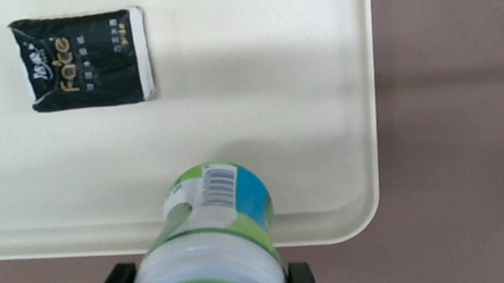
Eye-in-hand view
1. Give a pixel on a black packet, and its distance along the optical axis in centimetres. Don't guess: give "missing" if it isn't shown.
(88, 63), 24.9 cm
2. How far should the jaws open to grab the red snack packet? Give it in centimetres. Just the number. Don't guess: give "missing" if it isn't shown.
missing
